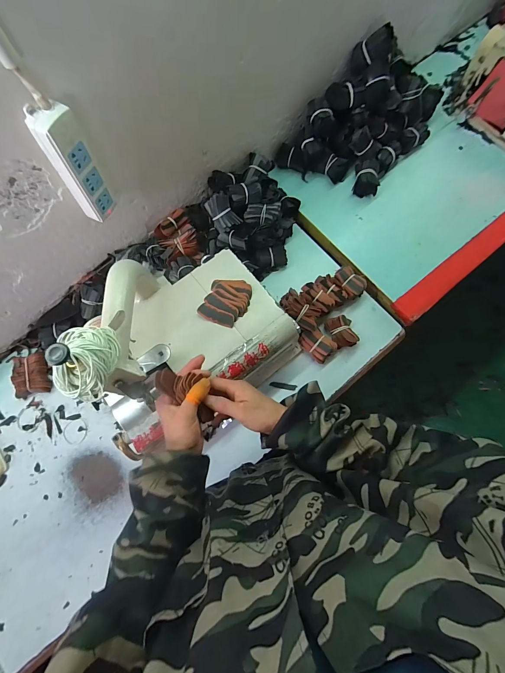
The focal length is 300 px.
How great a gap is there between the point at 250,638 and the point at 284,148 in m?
0.863

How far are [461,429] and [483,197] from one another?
1.019m

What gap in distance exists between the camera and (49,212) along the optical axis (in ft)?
1.642

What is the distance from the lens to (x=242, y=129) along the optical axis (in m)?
0.623

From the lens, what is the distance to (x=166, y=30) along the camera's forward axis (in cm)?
43.8

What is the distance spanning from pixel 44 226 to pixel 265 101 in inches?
19.27

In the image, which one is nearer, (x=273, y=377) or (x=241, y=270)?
(x=241, y=270)

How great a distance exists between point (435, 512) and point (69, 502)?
0.639m

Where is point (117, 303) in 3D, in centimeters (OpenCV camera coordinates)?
(-19.1, -4.7, 42.2)

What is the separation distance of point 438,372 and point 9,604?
1.629 m

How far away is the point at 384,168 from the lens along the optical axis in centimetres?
73.0

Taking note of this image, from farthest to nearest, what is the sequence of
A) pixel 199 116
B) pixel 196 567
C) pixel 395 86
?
pixel 395 86 → pixel 199 116 → pixel 196 567

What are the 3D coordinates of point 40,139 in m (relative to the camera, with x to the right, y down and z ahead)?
(-0.271, -0.252, 0.380)

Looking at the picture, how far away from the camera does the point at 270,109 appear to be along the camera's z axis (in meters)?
0.634

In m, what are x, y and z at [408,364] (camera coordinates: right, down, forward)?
(0.771, 0.138, 1.470)

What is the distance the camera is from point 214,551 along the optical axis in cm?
30.5

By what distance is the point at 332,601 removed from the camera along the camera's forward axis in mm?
215

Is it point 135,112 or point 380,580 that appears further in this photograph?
point 135,112

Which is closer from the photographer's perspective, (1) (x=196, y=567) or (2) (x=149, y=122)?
(1) (x=196, y=567)

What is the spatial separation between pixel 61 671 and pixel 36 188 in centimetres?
57.8

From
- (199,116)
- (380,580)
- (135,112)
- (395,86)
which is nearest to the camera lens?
(380,580)

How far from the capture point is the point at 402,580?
21.2cm

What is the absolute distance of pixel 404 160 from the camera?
2.519 feet
